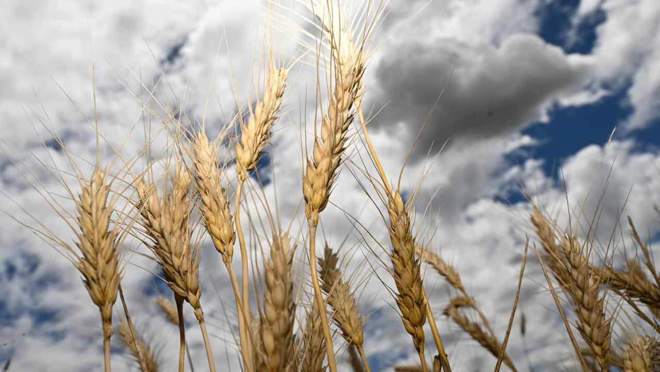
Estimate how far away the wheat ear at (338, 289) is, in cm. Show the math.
Edges: (325, 245), (362, 346)
True size ≈ 6.9 cm
Size in pixels = √((362 − 325)² + (346 − 245)²) = 108 px
Focal length ≈ 480 px
Distance = focal length × true size ÷ size in pixels = 480 × 6.9 ÷ 108 = 30.7 cm
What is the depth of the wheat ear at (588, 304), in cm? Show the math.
Edges: (576, 238), (603, 371)
True size ≈ 8.5 cm
Size in pixels = √((603 − 576)² + (371 − 238)²) = 136 px
Distance = focal length × true size ÷ size in pixels = 480 × 8.5 ÷ 136 = 30.0 cm
